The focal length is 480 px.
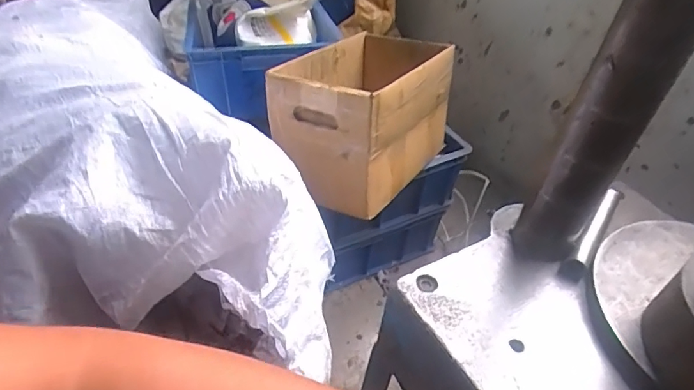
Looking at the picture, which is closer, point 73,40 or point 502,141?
point 73,40

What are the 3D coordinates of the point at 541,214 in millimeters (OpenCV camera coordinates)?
(208, 21, 516)

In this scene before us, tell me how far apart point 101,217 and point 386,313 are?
1.014 feet

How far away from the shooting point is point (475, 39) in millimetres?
1285

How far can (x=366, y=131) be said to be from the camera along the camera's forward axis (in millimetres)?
659

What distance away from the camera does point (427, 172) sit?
917 mm

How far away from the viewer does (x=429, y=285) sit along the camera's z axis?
0.500m

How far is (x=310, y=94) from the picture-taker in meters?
0.681

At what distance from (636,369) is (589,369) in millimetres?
41

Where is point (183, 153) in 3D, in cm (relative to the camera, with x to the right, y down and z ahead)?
(-16.1, -4.1, 47.5)

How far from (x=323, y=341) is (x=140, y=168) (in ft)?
0.874

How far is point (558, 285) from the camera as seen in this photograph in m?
0.515

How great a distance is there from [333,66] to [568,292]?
544 mm

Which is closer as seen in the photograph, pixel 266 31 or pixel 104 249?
pixel 104 249

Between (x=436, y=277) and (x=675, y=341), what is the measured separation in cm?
21.2

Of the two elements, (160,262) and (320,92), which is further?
(320,92)

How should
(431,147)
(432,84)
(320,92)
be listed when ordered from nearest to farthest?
1. (320,92)
2. (432,84)
3. (431,147)

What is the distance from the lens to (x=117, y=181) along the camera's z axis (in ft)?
1.556

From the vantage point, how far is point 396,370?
0.521 meters

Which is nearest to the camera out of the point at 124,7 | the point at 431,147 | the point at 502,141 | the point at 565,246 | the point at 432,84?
the point at 565,246

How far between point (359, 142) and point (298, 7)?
0.406 meters

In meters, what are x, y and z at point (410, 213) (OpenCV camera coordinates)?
(0.129, 0.038, 0.980)

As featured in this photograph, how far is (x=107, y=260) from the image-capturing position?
458 mm
